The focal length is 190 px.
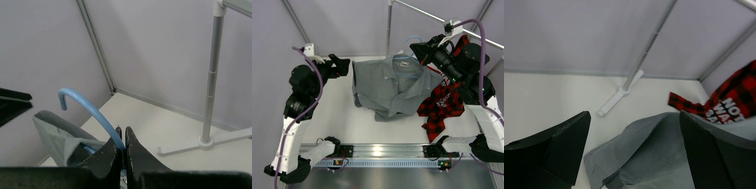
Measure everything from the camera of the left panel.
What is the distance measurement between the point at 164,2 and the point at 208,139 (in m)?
0.493

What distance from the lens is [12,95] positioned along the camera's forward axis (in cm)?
39.8

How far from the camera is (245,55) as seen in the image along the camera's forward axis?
1.847ft

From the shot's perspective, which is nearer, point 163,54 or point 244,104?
point 244,104

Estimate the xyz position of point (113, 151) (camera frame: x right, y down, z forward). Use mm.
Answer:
(-6, 28, 94)

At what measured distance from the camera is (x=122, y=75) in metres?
1.020

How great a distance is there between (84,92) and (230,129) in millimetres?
690

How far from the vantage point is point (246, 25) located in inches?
20.33

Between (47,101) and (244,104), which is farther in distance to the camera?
(47,101)

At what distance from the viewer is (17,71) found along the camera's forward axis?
0.731 meters

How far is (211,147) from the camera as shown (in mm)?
696

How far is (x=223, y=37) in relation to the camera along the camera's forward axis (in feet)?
1.879

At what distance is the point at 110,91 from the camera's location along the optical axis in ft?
3.763

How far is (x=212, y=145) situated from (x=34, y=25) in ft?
2.603

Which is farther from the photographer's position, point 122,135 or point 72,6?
point 72,6

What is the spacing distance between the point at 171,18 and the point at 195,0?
9.8cm

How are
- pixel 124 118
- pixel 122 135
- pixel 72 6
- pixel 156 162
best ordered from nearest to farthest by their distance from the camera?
pixel 156 162, pixel 122 135, pixel 72 6, pixel 124 118

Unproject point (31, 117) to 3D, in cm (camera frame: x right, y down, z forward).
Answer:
(-40.1, 10.0, 81.9)

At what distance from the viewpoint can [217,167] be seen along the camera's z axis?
0.645 metres

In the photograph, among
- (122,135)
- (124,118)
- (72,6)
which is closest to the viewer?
(122,135)

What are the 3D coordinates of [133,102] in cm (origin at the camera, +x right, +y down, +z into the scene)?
(3.8, 4.0, 100.2)

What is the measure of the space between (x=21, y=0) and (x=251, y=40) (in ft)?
2.438

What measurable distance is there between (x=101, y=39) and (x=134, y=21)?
0.249m
